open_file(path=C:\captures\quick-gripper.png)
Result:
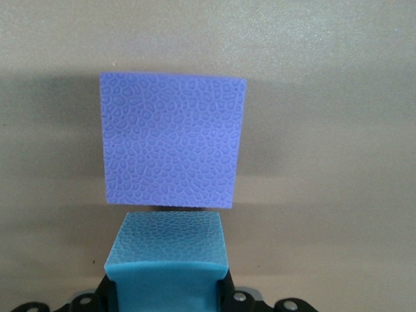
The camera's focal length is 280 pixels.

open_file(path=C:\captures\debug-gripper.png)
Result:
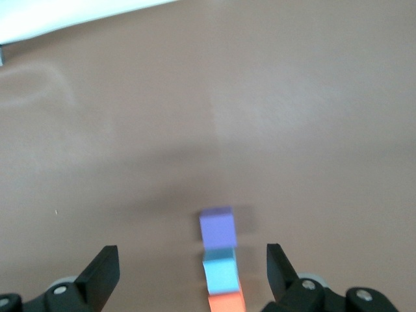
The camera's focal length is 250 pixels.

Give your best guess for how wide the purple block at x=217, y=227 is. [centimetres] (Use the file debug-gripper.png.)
The purple block at x=217, y=227 is approximately 6 cm in width.
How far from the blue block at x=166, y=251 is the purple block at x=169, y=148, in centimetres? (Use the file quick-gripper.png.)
The blue block at x=166, y=251 lies at a distance from the purple block at x=169, y=148 of about 5 cm.
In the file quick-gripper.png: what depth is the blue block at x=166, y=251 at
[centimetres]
Along the camera's viewing axis, the blue block at x=166, y=251 is 14 cm out.
